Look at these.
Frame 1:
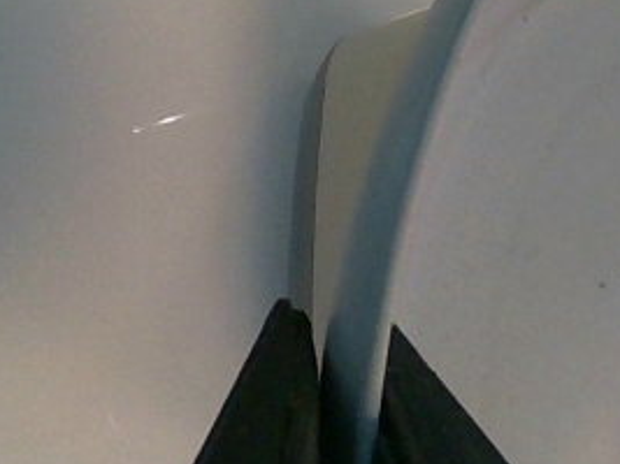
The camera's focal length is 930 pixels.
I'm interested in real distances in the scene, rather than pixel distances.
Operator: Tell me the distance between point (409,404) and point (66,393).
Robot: About 344 millimetres
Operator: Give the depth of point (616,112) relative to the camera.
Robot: About 140 millimetres
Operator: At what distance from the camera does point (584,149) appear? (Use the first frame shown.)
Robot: About 136 millimetres
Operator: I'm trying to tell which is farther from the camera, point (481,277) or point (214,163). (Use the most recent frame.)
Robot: Point (214,163)
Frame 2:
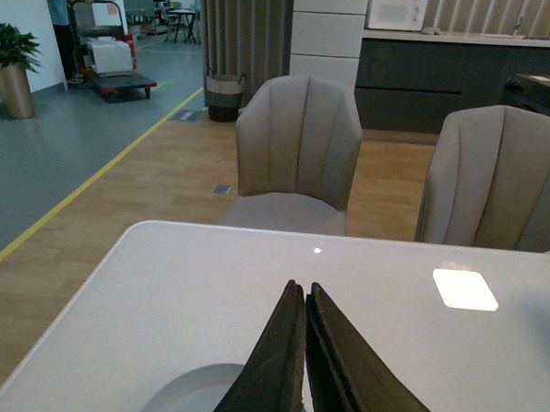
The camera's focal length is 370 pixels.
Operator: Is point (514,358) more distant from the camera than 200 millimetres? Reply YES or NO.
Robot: YES
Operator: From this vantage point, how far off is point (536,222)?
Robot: About 1082 millimetres
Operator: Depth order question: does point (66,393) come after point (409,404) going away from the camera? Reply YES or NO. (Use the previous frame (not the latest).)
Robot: YES
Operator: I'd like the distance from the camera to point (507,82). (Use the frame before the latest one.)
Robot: About 127 millimetres
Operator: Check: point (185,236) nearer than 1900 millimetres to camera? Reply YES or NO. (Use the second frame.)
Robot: YES
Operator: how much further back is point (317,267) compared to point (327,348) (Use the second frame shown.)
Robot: About 605 millimetres
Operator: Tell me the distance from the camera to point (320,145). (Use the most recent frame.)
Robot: About 1248 millimetres
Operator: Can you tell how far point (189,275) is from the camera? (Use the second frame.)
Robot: About 647 millimetres
